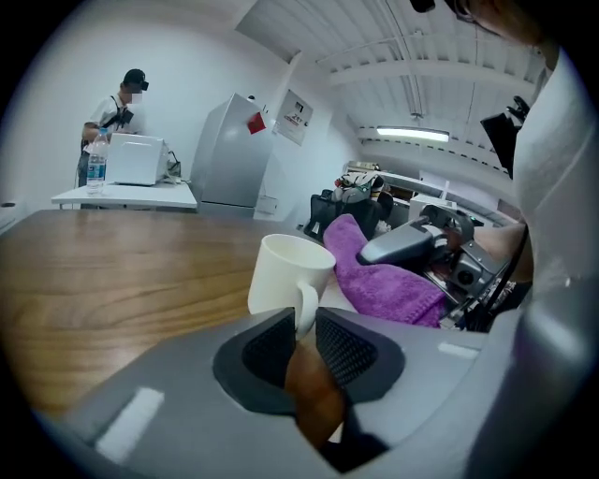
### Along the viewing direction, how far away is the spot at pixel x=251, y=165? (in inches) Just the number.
43.9

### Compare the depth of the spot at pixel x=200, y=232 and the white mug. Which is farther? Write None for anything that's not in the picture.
spot at pixel x=200, y=232

